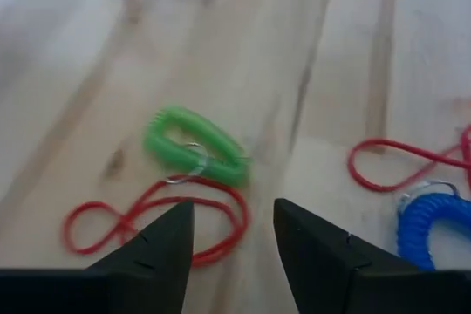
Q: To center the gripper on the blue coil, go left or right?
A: It's right for the blue coil.
